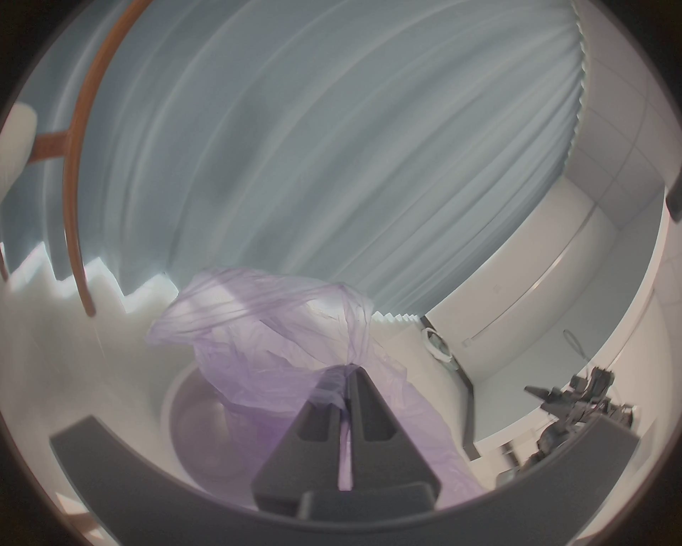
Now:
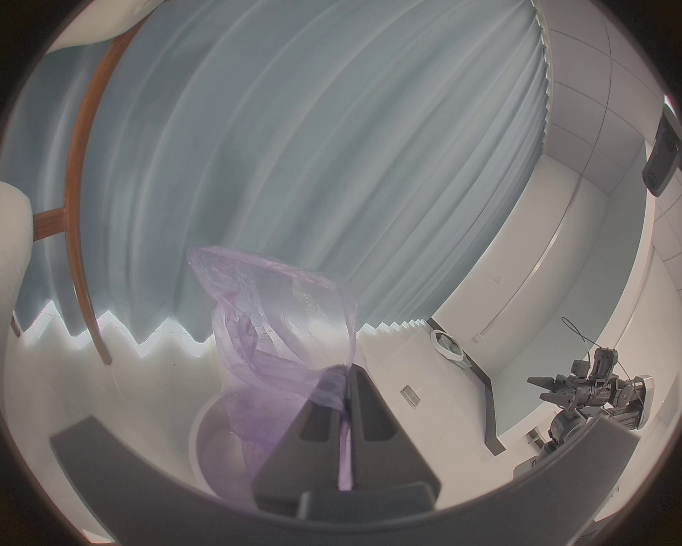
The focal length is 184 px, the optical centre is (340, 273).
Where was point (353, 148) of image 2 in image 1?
[381, 122]
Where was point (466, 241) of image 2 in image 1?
[474, 244]
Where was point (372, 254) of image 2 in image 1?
[381, 237]
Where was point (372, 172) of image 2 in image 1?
[396, 150]
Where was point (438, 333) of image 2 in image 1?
[430, 331]
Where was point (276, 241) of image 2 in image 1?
[286, 206]
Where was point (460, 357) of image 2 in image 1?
[448, 359]
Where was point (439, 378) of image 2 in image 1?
[425, 376]
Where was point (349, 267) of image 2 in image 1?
[356, 247]
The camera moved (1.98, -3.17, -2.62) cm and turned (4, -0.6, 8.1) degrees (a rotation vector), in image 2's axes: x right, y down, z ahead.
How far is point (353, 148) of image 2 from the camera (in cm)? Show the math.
Match in image 1: (381, 122)
Lens distortion: too large to triangulate
Estimated depth ≈ 40.3 cm
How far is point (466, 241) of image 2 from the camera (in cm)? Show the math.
Match in image 1: (474, 244)
Lens distortion: too large to triangulate
Estimated depth ≈ 116.9 cm
